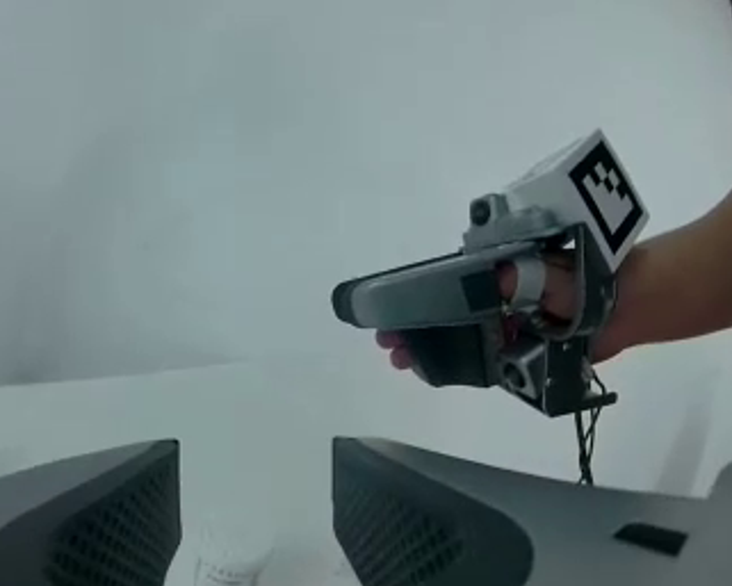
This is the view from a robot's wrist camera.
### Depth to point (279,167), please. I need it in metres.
0.669 metres

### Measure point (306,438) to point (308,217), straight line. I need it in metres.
0.432 metres

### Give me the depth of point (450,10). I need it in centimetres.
71.5 centimetres

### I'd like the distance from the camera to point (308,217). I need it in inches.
27.5 inches

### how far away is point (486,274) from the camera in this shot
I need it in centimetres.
17.8 centimetres

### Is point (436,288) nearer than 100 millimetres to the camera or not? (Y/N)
N

